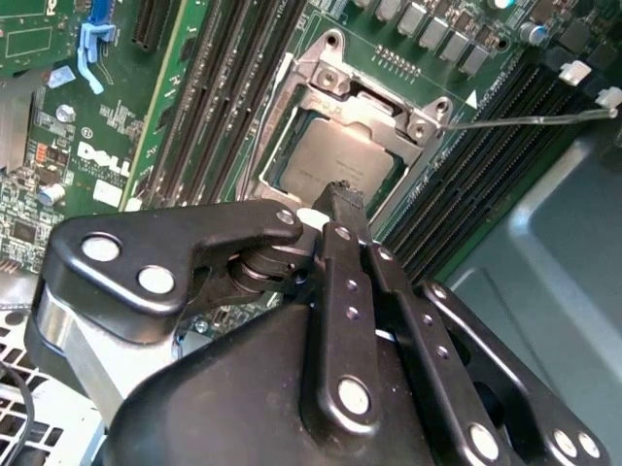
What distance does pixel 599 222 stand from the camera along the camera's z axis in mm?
155

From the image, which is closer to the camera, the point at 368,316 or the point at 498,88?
the point at 368,316

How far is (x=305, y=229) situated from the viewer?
0.410ft

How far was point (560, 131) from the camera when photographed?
0.172 m

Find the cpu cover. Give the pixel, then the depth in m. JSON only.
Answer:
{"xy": [374, 106], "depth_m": 0.163}

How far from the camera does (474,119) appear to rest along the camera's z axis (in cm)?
17.2

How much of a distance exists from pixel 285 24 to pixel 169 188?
0.092 meters

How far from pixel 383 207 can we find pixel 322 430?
0.145 m

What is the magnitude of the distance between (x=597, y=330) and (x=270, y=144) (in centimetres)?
14.9

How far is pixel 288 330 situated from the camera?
7.9 centimetres

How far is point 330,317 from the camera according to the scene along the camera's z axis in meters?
0.078

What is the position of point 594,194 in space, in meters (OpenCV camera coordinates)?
(0.121, -0.015, 0.162)

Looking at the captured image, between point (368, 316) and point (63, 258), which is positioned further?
point (368, 316)

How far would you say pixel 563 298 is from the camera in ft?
0.498

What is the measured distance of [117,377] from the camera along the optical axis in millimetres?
63

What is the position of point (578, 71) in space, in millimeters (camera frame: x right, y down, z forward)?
(101, -60, 142)

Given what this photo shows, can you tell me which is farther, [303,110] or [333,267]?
[303,110]

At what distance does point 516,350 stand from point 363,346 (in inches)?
4.63
